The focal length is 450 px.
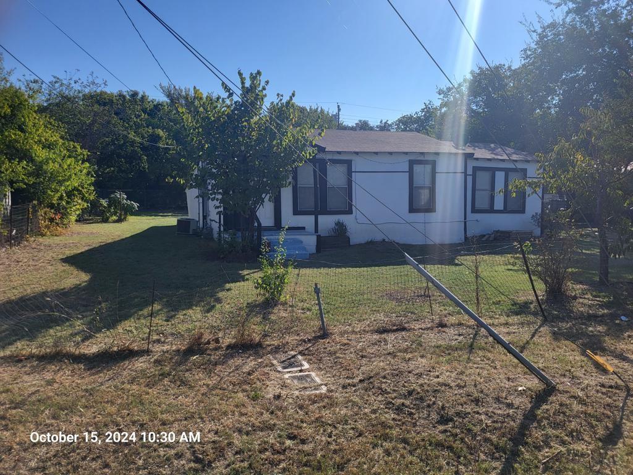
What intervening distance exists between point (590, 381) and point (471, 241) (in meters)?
10.8

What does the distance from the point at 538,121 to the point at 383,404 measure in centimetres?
2584

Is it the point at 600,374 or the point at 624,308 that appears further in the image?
the point at 624,308

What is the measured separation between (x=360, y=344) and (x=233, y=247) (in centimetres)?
694

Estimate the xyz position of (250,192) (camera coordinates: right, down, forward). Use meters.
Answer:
(-1.69, -1.14, 11.48)

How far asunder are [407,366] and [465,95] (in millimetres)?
32325

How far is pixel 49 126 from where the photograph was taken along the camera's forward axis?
19234 mm

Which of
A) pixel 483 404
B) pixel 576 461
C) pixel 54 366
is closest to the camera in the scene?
pixel 576 461

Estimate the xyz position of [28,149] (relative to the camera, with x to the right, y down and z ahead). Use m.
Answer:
(-9.33, -2.86, 14.66)

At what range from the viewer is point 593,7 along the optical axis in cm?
2173

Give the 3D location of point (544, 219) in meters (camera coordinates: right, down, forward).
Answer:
(5.15, -0.41, 10.20)

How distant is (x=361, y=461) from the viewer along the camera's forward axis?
10.7 ft

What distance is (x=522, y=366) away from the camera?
16.0 feet

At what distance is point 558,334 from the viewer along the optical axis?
6.04 meters

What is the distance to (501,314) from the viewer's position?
697 centimetres

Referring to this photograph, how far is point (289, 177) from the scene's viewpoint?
12539 millimetres

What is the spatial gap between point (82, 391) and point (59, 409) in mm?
378

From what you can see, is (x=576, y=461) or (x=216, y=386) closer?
(x=576, y=461)

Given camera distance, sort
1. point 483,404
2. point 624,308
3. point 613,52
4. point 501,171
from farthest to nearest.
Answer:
point 613,52 > point 501,171 > point 624,308 > point 483,404

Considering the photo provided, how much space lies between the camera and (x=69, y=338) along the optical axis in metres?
5.79

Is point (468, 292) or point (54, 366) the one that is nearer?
point (54, 366)

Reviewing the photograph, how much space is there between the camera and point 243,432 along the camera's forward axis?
3598 mm

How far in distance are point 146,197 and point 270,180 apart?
1060 inches
